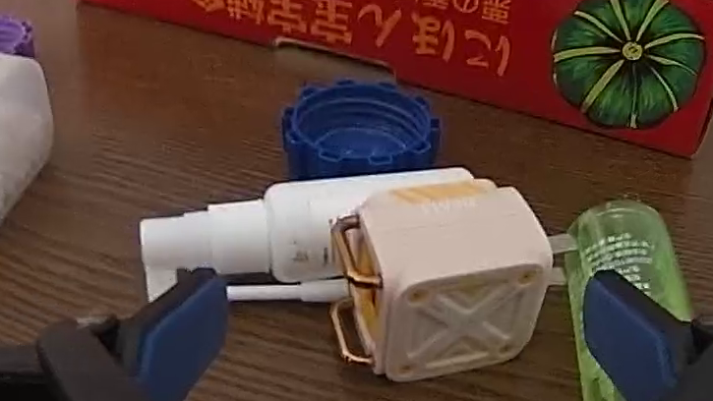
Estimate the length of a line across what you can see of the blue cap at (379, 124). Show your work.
Actual span ≈ 5.4 cm
Edge pixels: (280, 134), (439, 119)
Span in pixels = sqrt((439 - 280)^2 + (134 - 119)^2) = 160 px
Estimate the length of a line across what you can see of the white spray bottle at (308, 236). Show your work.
Actual span ≈ 2.7 cm
Edge pixels: (303, 182), (313, 281)
Span in pixels = sqrt((313 - 303)^2 + (281 - 182)^2) = 100 px
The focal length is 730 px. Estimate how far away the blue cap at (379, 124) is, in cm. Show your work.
Depth = focal length * actual span / span in pixels = 730 * 5.4 / 160 = 24.6 cm
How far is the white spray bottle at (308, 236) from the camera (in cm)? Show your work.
Depth = focal length * actual span / span in pixels = 730 * 2.7 / 100 = 19.7 cm
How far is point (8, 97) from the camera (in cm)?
21.2
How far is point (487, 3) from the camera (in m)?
0.28
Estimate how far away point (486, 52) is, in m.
0.29
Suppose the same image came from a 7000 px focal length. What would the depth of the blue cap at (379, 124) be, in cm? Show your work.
Depth = focal length * actual span / span in pixels = 7000 * 5.4 / 160 = 236.2 cm
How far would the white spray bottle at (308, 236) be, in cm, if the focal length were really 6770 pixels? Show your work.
Depth = focal length * actual span / span in pixels = 6770 * 2.7 / 100 = 182.8 cm
